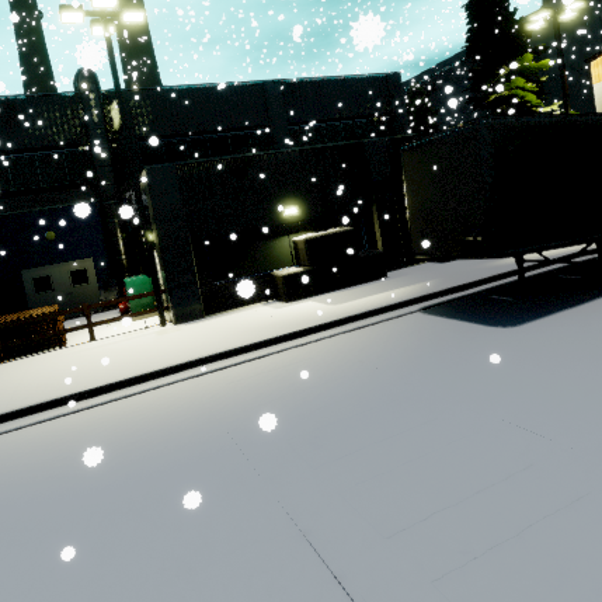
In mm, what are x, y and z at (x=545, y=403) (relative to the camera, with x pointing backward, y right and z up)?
(-6393, 3155, -1281)

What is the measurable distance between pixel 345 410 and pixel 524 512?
289cm

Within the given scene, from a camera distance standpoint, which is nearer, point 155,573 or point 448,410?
point 155,573

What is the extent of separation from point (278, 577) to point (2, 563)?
2970 millimetres

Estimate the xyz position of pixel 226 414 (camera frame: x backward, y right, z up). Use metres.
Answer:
(-7.54, -1.25, -1.81)

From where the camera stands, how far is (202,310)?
46.9ft

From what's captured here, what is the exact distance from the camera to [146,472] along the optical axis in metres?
6.11

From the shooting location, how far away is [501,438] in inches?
226

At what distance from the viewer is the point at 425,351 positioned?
899 cm

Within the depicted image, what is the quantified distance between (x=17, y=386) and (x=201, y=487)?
691 centimetres

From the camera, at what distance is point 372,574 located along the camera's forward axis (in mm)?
4050

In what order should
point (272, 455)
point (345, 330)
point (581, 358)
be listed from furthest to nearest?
point (345, 330)
point (581, 358)
point (272, 455)

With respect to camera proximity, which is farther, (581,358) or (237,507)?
(581,358)

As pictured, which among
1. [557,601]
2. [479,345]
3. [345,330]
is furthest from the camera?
[345,330]

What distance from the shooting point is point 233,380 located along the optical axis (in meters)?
9.01

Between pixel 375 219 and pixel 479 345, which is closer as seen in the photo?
pixel 479 345

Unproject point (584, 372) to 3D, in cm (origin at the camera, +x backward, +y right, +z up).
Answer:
(-712, 409, -98)

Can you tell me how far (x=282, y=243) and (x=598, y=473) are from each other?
1189cm

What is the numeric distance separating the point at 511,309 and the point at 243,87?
17821 mm

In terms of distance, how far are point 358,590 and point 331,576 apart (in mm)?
277

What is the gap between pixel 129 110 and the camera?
64.7 ft

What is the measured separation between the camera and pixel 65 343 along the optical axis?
14422 mm

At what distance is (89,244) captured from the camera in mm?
19880
